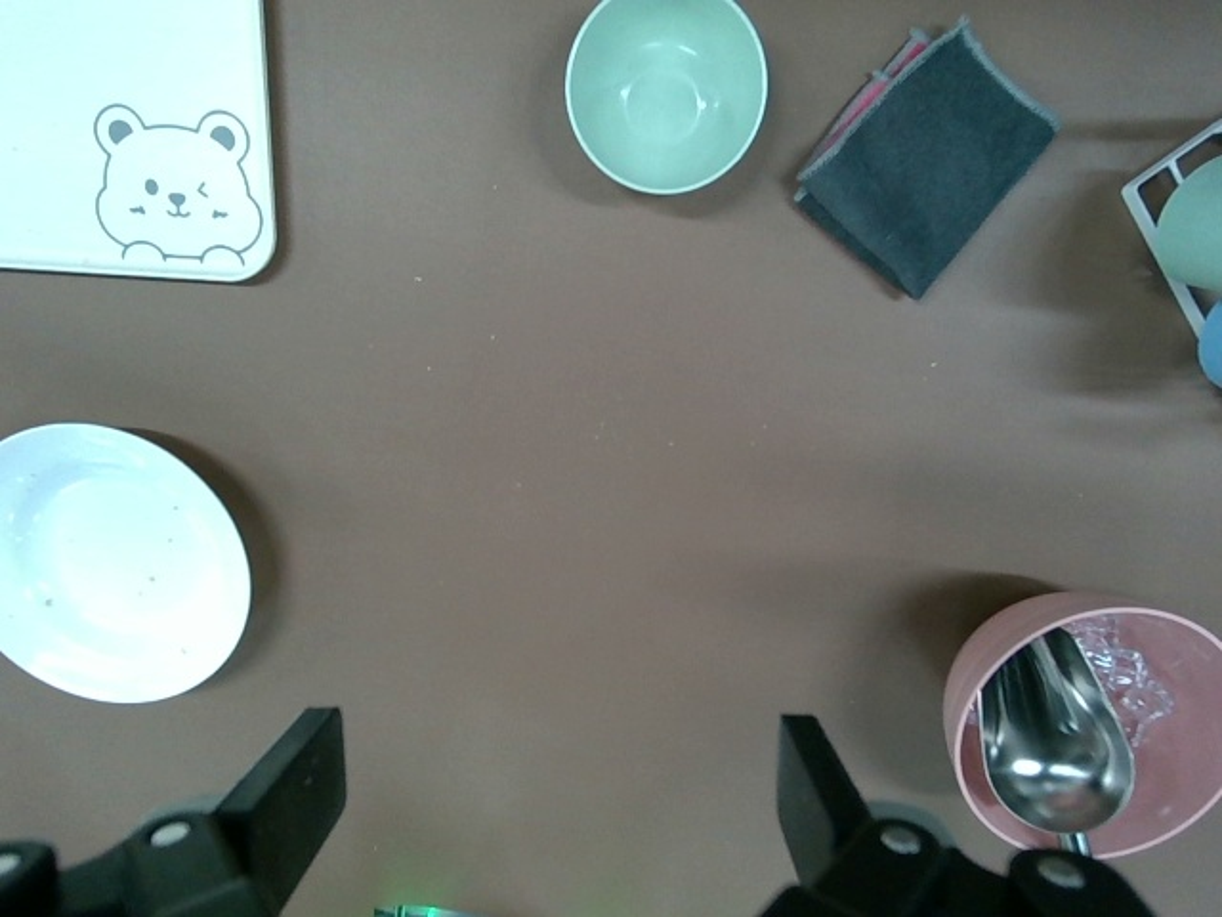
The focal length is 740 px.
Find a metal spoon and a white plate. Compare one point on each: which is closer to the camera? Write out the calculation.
Metal spoon: pixel (1058, 755), depth ≈ 52.1 cm
White plate: pixel (125, 572), depth ≈ 58.0 cm
Compare the depths: 52.1 < 58.0
Answer: metal spoon
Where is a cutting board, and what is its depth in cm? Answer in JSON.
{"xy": [134, 100], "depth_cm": 49.3}
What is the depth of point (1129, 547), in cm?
56.3
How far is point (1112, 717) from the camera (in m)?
0.517
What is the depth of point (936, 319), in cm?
52.3
